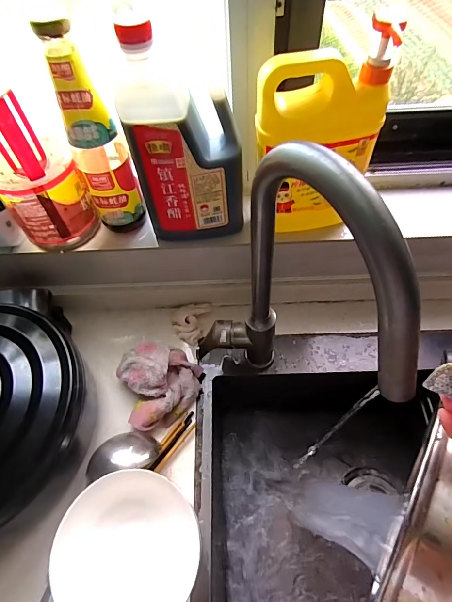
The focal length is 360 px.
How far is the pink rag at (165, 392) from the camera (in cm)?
52.5
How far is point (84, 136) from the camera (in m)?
0.413
